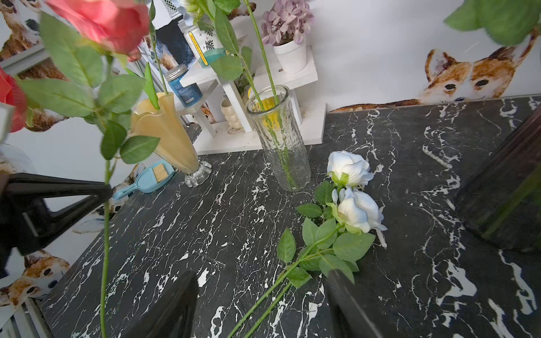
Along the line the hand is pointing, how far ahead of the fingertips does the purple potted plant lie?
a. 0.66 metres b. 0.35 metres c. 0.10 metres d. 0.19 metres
b
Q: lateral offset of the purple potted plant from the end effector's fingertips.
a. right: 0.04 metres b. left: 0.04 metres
a
